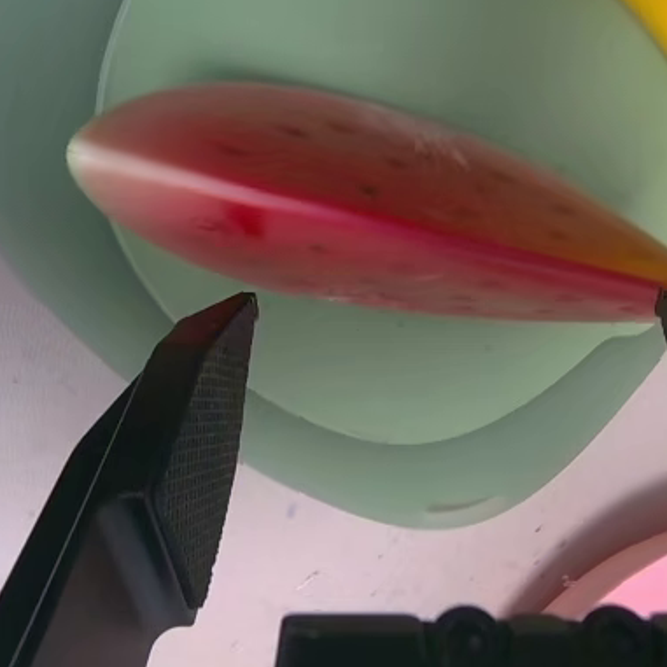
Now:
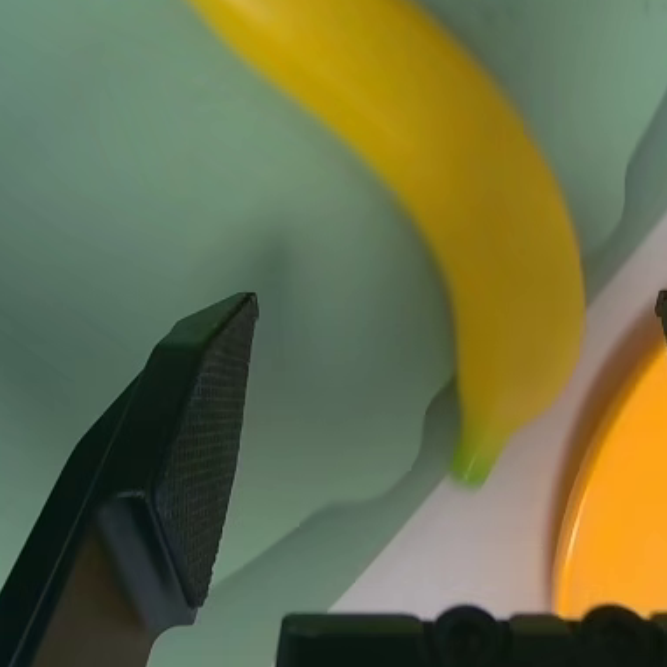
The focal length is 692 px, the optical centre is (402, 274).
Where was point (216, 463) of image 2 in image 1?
on the gripper
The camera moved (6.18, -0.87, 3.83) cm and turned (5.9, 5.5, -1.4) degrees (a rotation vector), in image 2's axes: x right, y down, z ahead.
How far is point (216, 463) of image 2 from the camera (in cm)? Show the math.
In image 1: it moves with the camera, so can't triangulate
Estimated depth ≈ 9.9 cm
